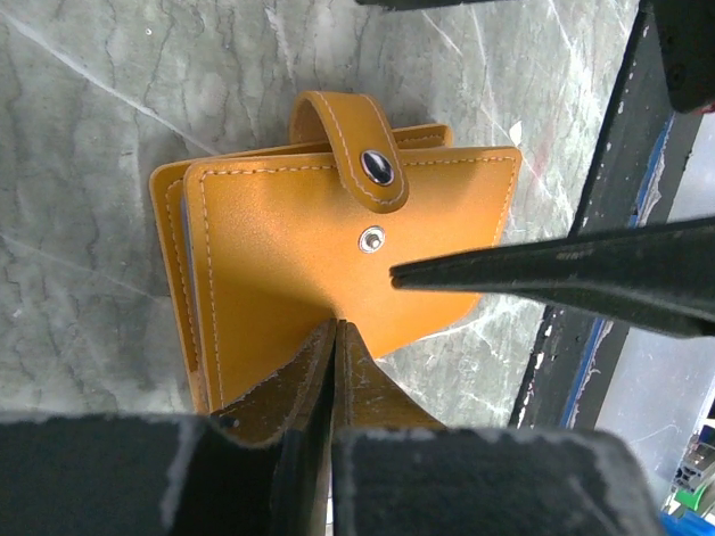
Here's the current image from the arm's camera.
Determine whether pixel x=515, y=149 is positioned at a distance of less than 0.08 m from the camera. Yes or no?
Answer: no
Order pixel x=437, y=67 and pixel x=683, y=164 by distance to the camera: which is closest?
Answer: pixel x=437, y=67
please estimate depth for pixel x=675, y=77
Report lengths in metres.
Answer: 0.127 m
